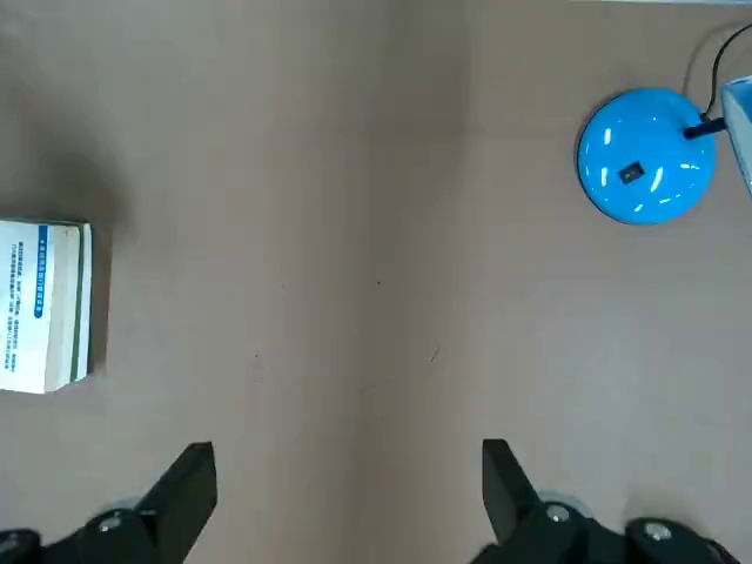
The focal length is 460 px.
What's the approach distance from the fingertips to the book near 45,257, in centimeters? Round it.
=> Still 29 centimeters.
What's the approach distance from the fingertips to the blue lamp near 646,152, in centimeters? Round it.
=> Still 32 centimeters.
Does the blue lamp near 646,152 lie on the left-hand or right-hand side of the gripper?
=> Easy: right.
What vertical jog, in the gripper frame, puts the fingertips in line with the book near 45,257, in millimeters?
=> In the gripper frame, the vertical correction needed to align with the book near 45,257 is 47 millimeters up.
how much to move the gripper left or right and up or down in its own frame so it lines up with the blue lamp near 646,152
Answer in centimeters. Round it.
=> To line the gripper up with the blue lamp near 646,152 in its own frame, it should move 28 centimeters right and 15 centimeters up.
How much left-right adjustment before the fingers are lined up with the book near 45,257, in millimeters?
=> 318 millimeters left to line up with the book near 45,257.
